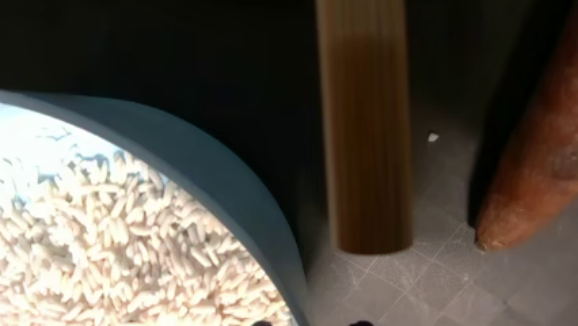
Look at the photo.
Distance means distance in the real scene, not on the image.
Euclidean distance the spot at pixel (574, 127) to the spot at pixel (422, 63):
3.4 cm
the spot at pixel (383, 269) distance to camera:
11.8 cm
the spot at pixel (342, 300) observed depth:
12.4 cm
the spot at pixel (422, 63) observed depth:
10.0 cm
the spot at pixel (296, 44) depth:
10.3 cm
closer to viewer the spot at pixel (574, 127) vs the spot at pixel (49, 84):
the spot at pixel (574, 127)
the spot at pixel (4, 137) camera distance:
11.5 cm
